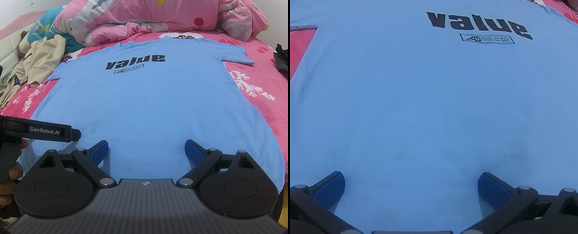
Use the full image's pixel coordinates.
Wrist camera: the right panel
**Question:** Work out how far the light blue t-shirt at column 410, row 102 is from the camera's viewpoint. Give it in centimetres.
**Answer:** 18.0 centimetres

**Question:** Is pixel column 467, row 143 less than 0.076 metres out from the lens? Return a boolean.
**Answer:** false

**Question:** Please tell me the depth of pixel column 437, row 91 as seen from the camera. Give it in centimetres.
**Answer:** 19.2 centimetres

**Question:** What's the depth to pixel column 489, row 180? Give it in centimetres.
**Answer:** 12.2 centimetres

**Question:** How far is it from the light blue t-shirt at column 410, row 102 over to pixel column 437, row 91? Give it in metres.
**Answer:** 0.029 metres

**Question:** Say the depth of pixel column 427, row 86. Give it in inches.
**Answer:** 7.7 inches

